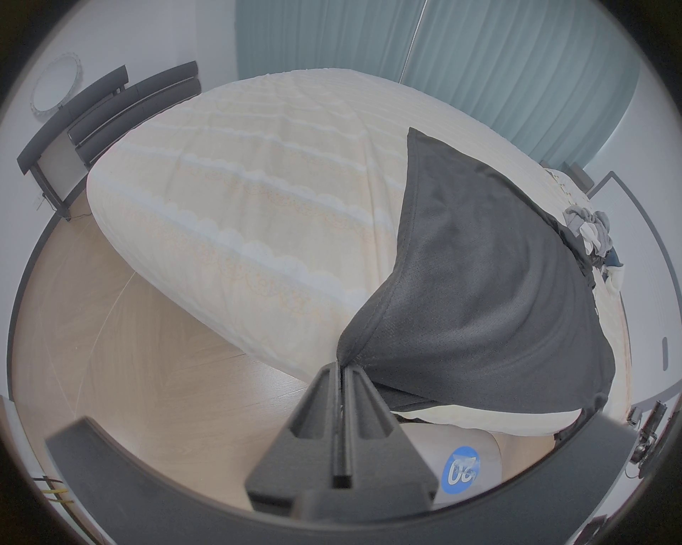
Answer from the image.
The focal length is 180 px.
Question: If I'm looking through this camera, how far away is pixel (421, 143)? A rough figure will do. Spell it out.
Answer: twenty-seven centimetres

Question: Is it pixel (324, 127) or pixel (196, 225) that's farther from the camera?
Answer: pixel (324, 127)

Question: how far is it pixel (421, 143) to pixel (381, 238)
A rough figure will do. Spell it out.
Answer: twenty-five centimetres

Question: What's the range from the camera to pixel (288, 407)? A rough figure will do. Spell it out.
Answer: forty-one centimetres

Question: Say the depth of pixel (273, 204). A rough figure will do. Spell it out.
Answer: fifteen centimetres

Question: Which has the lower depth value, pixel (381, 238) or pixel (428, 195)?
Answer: pixel (381, 238)

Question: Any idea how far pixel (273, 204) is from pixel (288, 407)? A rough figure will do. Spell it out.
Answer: forty-nine centimetres

